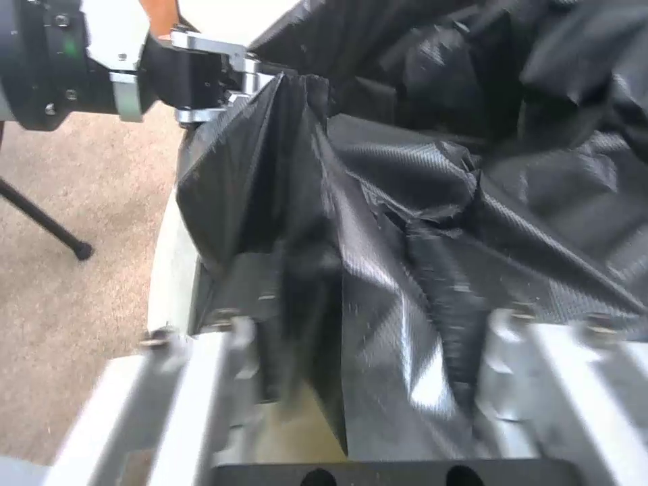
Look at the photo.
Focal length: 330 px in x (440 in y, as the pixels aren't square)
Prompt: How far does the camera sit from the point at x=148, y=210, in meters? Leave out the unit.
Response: 0.861

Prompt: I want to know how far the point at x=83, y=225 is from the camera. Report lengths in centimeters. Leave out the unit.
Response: 84.0

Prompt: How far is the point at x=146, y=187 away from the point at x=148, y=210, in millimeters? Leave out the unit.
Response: 75

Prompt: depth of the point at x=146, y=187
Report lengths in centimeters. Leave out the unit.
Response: 90.8

